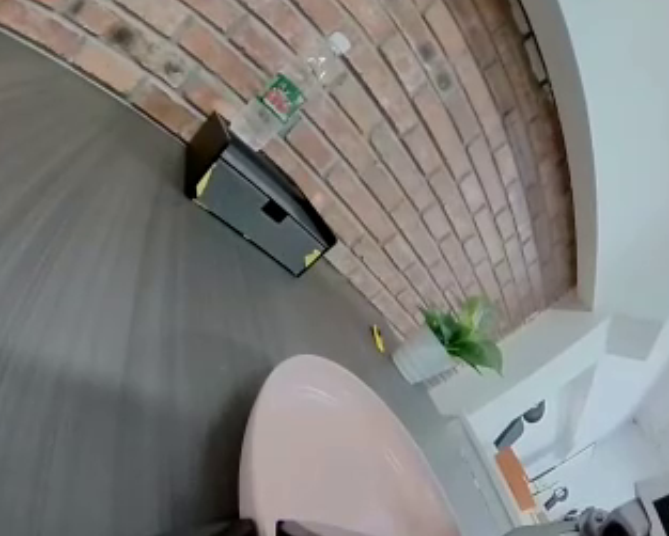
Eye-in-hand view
the spot at (x=56, y=97) depth value (inches)	11.3
the spot at (x=84, y=255) depth value (inches)	6.2
the spot at (x=105, y=402) depth value (inches)	4.0
the spot at (x=11, y=195) depth value (inches)	5.4
